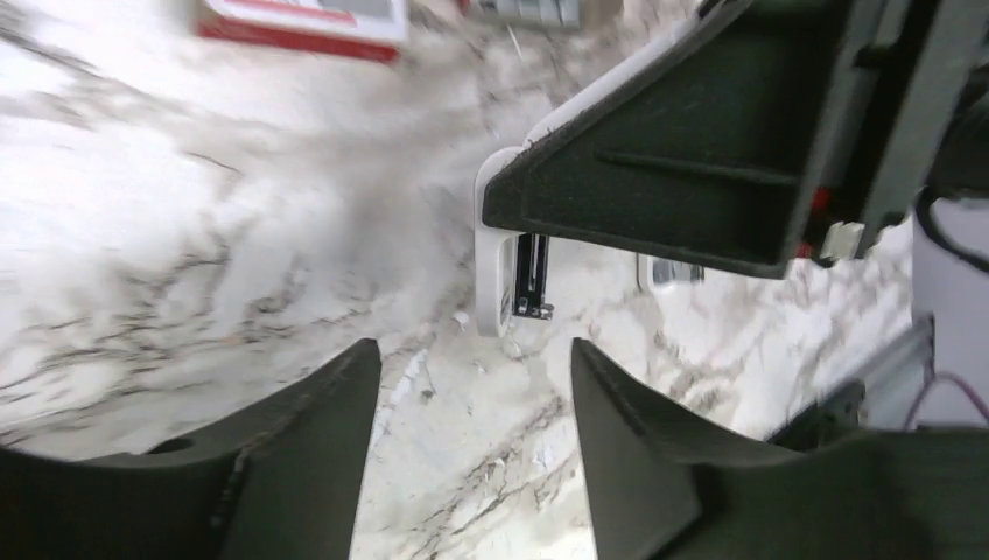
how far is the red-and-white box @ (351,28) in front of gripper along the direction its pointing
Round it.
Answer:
10 cm
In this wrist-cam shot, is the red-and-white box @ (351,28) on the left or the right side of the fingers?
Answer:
left
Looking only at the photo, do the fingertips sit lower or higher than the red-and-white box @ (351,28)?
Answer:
lower
